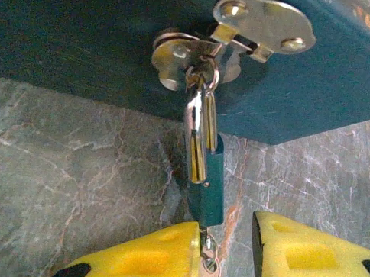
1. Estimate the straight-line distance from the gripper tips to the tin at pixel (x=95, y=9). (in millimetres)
71 mm.
